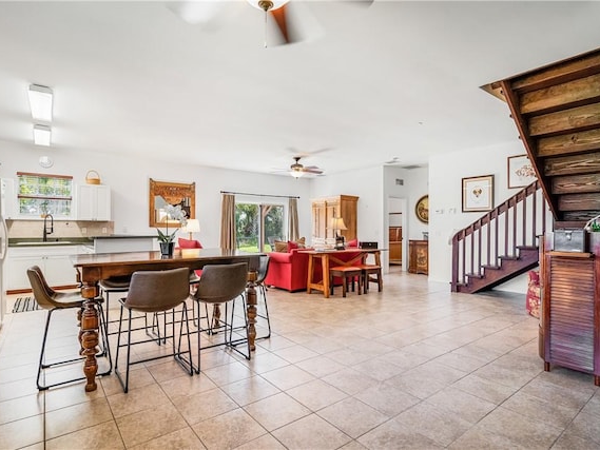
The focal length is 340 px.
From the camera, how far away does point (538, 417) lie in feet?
6.87

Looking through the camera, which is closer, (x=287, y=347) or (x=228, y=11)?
(x=228, y=11)

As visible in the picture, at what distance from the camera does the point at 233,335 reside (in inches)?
144

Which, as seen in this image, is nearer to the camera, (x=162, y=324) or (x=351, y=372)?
(x=351, y=372)

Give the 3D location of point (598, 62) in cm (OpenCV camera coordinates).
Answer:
(263, -143, 309)

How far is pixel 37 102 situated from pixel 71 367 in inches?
121

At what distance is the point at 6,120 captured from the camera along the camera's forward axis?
4.80m

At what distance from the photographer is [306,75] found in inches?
136

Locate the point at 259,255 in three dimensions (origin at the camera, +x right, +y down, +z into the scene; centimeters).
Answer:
(-39, 30, 336)

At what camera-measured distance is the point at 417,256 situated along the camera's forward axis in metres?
8.81

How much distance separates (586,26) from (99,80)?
14.3 feet

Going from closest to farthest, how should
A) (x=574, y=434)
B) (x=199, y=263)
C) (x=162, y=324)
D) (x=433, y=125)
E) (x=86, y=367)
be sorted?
(x=574, y=434)
(x=86, y=367)
(x=199, y=263)
(x=162, y=324)
(x=433, y=125)

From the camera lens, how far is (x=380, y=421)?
2.04 meters

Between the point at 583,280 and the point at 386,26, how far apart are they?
7.86 feet

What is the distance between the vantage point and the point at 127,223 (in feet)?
24.2

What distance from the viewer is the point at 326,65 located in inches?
129

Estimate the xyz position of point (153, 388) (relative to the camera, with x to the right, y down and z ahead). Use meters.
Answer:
(-1.05, 1.17, 2.43)

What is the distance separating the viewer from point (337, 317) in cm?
434

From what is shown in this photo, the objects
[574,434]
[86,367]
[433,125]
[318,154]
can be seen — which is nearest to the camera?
[574,434]

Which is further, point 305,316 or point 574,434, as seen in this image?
point 305,316

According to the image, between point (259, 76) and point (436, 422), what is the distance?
326 centimetres

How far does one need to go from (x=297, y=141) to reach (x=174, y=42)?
3418 millimetres

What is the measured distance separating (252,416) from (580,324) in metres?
2.44
